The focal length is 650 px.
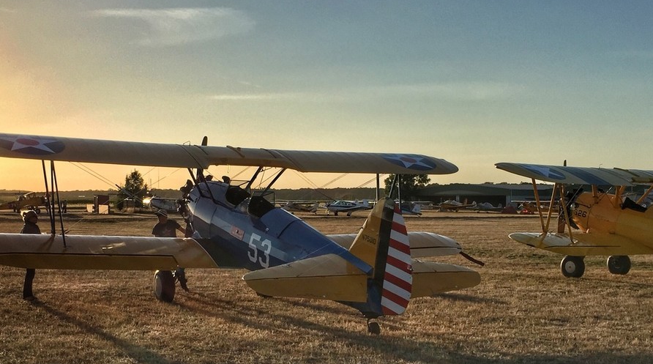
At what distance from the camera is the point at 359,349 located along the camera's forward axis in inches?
305

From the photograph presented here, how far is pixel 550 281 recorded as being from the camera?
13.7m

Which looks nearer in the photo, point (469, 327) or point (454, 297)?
point (469, 327)

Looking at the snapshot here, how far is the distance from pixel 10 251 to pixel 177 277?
12.4ft

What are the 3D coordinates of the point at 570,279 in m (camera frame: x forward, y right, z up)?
(14.12, 5.32, -2.13)

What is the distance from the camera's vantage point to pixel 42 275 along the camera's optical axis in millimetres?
14380

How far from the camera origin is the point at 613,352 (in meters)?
7.63

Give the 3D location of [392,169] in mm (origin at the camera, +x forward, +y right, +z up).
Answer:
(11703, 1180, 218)

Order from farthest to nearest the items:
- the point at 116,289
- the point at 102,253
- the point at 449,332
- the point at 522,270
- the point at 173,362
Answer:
1. the point at 522,270
2. the point at 116,289
3. the point at 102,253
4. the point at 449,332
5. the point at 173,362

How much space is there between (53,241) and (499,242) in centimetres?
1717

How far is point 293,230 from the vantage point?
9531 millimetres

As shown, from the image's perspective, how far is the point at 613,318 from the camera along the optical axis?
9734 mm

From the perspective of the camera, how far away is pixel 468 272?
8.53 m

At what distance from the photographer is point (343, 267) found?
309 inches

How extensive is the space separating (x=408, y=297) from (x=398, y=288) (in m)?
0.17

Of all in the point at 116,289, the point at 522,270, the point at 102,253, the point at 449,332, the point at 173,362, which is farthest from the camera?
the point at 522,270

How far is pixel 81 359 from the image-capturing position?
7.13 m

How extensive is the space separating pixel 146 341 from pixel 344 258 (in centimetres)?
271

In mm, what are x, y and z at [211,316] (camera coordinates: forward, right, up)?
(9853, -1773, -2074)

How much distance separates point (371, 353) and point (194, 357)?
2.06 meters

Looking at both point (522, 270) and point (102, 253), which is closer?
point (102, 253)

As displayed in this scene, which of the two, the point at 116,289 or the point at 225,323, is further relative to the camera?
the point at 116,289

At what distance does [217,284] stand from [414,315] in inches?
197
